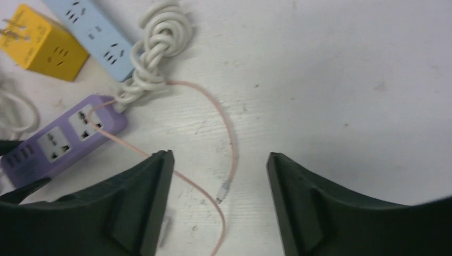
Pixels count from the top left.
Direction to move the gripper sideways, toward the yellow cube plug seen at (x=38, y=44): left.
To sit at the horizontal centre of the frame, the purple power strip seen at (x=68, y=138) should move right.
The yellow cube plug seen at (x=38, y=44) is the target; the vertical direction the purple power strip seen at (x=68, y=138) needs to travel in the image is up.
